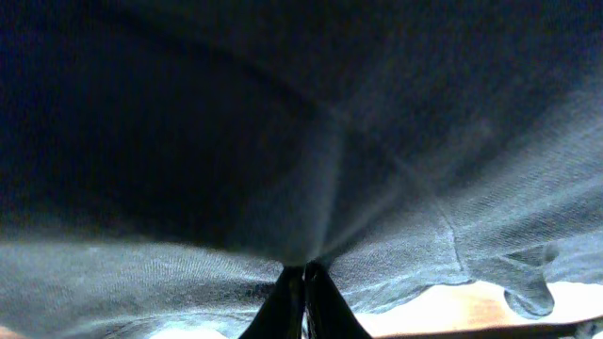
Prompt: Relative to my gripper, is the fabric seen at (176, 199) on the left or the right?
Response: Left, no doubt.

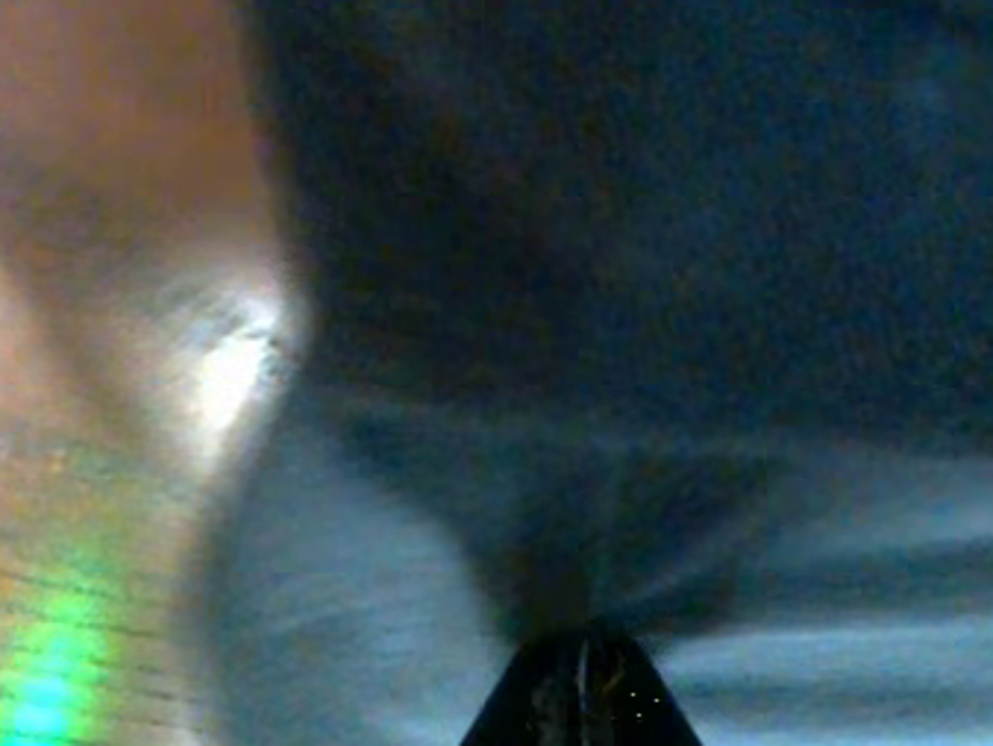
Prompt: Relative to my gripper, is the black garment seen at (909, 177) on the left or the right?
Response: Right, no doubt.

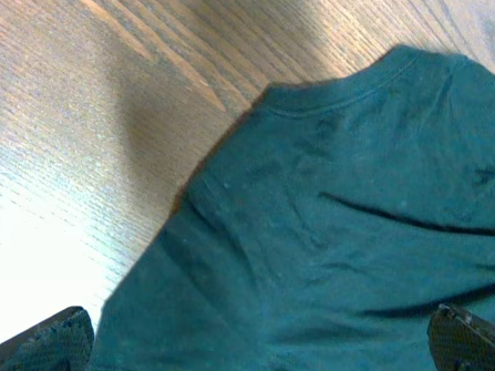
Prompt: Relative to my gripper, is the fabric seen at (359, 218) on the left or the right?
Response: Right, no doubt.

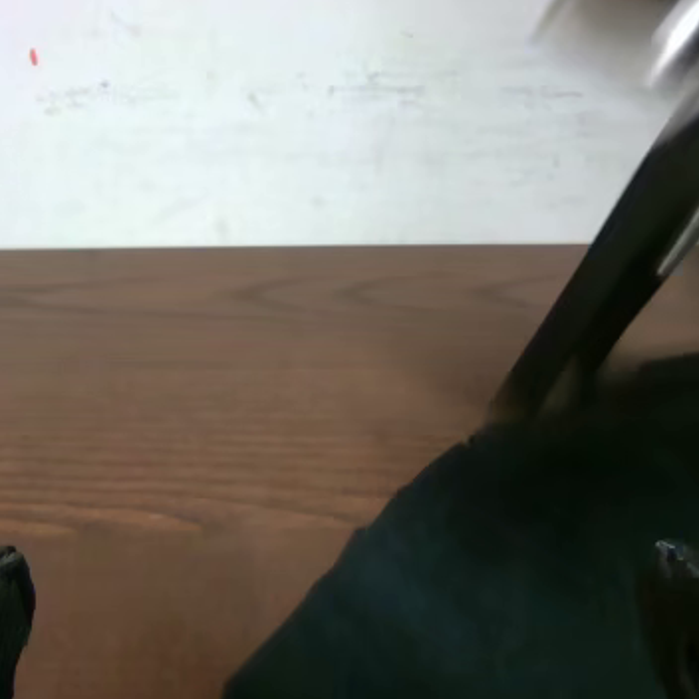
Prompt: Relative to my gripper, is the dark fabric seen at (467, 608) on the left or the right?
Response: Right, no doubt.

